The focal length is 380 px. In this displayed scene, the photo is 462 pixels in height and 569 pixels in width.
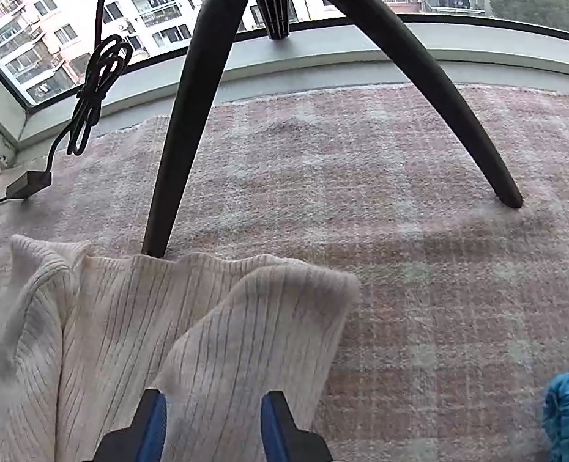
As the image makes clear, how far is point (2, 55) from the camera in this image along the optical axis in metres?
0.279

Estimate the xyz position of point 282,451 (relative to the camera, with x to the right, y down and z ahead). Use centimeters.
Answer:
(0.1, 5.4, 8.3)

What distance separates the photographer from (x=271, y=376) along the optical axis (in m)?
0.140

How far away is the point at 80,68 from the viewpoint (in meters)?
0.315

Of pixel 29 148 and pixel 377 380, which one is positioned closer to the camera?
pixel 377 380

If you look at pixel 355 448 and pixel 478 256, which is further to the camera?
pixel 478 256

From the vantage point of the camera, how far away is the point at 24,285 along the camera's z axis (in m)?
0.176

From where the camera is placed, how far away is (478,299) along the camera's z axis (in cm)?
15.5

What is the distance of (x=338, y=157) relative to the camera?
22.0cm

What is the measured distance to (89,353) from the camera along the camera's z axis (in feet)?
0.552

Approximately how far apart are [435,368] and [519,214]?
9.8 centimetres

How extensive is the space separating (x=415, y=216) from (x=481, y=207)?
39mm

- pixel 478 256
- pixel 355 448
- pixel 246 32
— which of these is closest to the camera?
pixel 355 448

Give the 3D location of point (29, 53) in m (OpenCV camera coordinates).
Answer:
(-0.240, -0.198, 0.290)

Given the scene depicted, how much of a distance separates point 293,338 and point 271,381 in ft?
0.063

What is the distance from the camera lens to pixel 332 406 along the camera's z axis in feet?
0.458

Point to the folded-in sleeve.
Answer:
(260, 359)

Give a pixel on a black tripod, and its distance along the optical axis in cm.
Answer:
(174,139), 16.1 cm

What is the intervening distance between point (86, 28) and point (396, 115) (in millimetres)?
286
